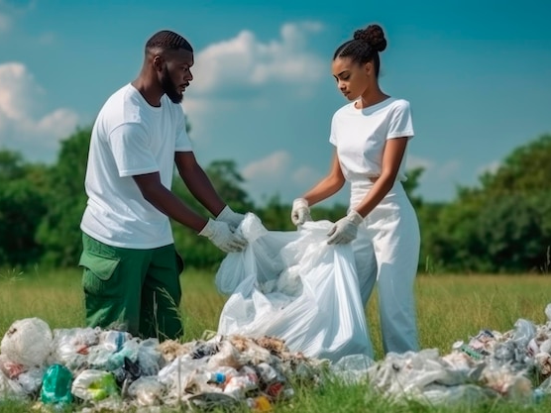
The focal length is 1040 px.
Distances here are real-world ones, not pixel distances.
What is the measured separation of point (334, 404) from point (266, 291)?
5.07ft

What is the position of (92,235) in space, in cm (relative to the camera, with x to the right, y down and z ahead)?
(-105, 17, 599)

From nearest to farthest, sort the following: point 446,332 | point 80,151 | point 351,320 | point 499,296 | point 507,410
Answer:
1. point 507,410
2. point 351,320
3. point 446,332
4. point 499,296
5. point 80,151

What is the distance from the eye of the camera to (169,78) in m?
5.92

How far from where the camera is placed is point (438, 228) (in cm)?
3067

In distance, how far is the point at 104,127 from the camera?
590 cm

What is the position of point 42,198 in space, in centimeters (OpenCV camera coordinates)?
(-732, -25, 3262)

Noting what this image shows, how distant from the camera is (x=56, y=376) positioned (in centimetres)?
535

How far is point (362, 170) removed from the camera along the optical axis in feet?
19.5

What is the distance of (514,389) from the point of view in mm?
4789

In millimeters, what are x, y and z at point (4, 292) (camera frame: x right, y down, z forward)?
(-2490, 792, 9556)

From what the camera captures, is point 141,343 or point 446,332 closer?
point 141,343

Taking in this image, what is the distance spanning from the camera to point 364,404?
461 cm

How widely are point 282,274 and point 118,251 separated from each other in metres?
0.98

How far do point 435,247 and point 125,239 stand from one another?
23039 mm

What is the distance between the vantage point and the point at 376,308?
9450 millimetres

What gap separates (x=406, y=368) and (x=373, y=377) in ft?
0.54

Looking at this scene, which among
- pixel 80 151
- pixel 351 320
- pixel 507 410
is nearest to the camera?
pixel 507 410

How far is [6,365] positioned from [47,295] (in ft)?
14.5

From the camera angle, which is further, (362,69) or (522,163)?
(522,163)

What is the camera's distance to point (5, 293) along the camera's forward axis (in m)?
9.32

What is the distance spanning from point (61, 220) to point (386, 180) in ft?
86.4
